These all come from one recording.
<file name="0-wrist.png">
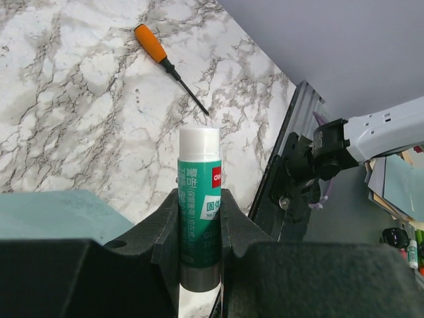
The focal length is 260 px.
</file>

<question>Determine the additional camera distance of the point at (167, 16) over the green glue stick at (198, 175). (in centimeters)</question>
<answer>40</answer>
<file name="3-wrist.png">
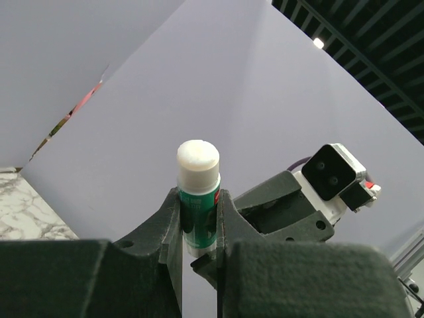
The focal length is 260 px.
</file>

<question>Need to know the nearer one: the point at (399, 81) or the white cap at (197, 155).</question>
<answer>white cap at (197, 155)</answer>
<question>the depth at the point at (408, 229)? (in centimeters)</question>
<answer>75</answer>
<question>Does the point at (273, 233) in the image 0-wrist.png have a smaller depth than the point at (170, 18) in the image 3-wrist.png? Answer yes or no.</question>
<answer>yes</answer>
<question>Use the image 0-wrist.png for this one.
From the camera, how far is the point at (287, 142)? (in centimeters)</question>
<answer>59</answer>
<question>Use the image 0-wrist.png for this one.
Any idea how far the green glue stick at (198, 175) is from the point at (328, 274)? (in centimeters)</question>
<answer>8</answer>
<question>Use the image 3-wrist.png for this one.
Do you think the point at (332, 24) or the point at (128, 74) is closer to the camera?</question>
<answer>point at (128, 74)</answer>
